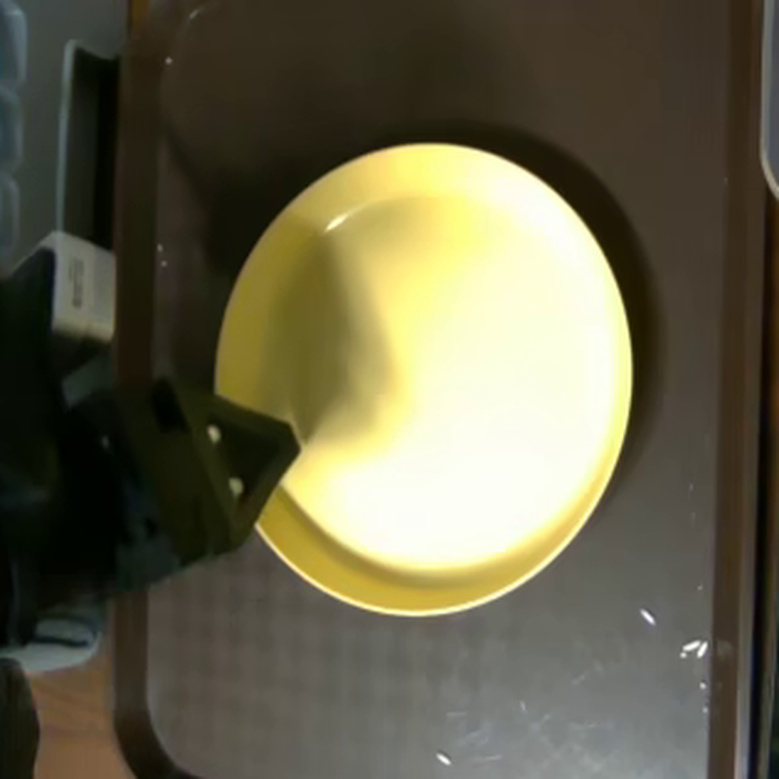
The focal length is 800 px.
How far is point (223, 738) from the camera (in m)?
0.387
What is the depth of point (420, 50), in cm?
33.6
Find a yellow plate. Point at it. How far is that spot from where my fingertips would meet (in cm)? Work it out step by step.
Where the fingertips would meet: at (417, 733), depth ≈ 9.5 cm
Yellow plate: at (422, 336), depth ≈ 33.3 cm
Ahead = object depth − fingertip depth = 33.3 − 9.5 = 23.8 cm
Right of the fingertips ≈ 0.2 cm
Down from the fingertips ≈ -7.8 cm
Straight-line distance = √(ahead² + right² + down²) = √(23.8² + 0.2² + (-7.8)²) = 25.0 cm
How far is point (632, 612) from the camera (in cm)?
29.5
